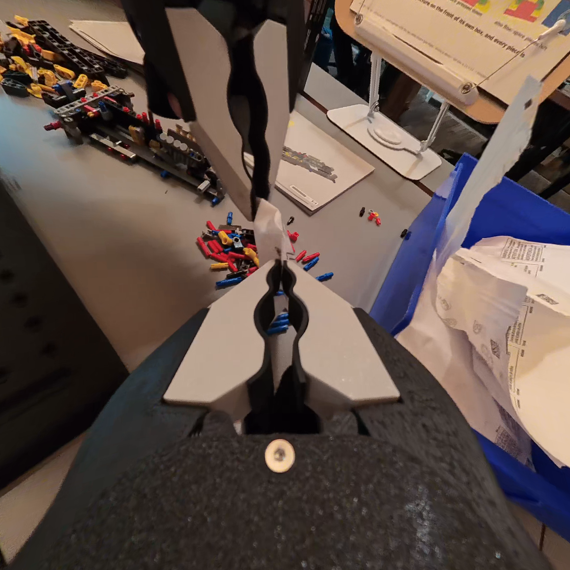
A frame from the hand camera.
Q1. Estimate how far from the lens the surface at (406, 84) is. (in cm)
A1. The estimated depth of the surface at (406, 84) from the camera is 199.5 cm.

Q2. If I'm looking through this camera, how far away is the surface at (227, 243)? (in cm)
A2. The surface at (227, 243) lies at roughly 24.4 cm from the camera.

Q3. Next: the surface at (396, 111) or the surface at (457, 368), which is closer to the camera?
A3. Of the surface at (396, 111) and the surface at (457, 368), the lower depth value goes to the surface at (457, 368).

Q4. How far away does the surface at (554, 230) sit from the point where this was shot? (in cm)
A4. The photo places the surface at (554, 230) at a depth of 29.2 cm.

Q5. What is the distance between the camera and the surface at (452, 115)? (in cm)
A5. From the lens, the surface at (452, 115) is about 300.4 cm away.

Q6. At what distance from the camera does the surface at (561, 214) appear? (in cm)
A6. The depth of the surface at (561, 214) is 28.1 cm.

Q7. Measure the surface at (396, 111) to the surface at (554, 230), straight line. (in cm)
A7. Measured point to point, the surface at (396, 111) and the surface at (554, 230) are 245.5 cm apart.

